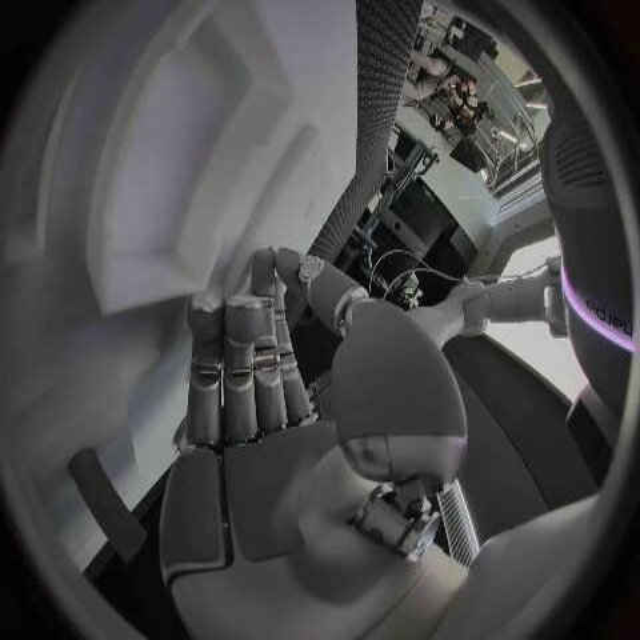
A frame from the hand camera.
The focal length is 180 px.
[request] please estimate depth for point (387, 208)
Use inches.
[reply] 36 inches
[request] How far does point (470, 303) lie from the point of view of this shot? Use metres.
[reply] 0.35 metres
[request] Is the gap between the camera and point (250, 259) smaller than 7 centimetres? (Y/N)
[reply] N
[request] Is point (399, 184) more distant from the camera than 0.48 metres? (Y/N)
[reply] Y
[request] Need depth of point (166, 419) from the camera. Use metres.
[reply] 0.11 metres
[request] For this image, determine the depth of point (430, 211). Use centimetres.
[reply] 86 centimetres
